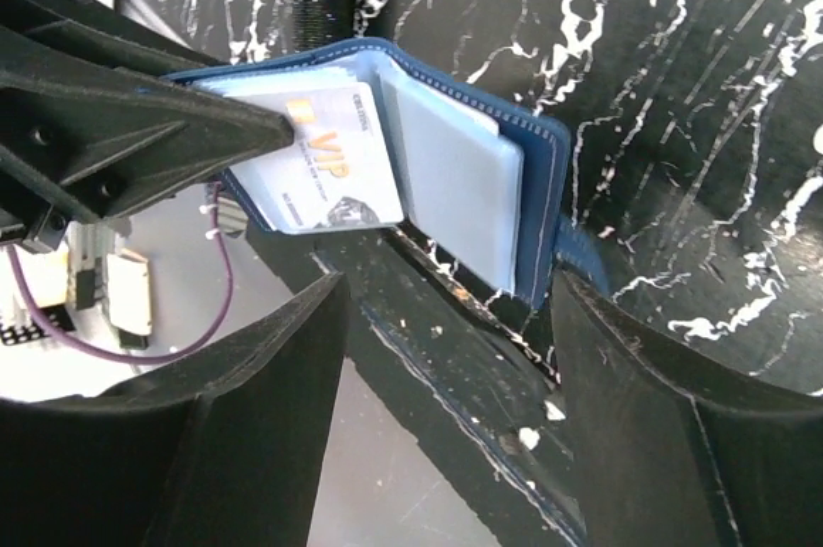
Query: Does the pale credit card @ (324, 163) lie left or right of the jaws?
a. left
b. right
Result: a
Query: My fingers vs the card holder @ (461, 170): how far apart, left to right? A rough figure will do.
Result: right: 4 mm
Query: Is the gripper going to be short of the pale credit card @ (324, 163) even after moving 100 mm in the direction it points?
a. No
b. Yes
Result: a
